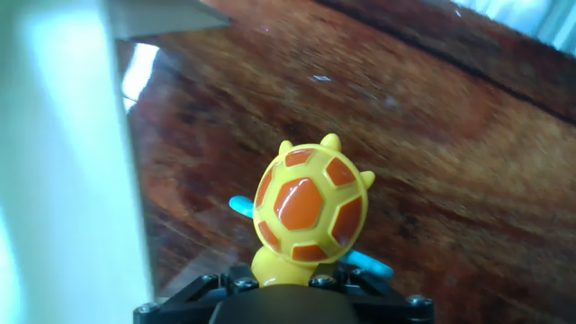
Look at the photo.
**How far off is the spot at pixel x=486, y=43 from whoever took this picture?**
46.8 cm

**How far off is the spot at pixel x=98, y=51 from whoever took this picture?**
28.6 cm

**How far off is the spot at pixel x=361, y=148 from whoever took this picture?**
51.7 cm

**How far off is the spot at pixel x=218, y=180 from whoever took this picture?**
56.6 cm

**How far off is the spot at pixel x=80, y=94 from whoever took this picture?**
29.5 cm

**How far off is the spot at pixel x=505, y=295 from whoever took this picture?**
50.8 cm

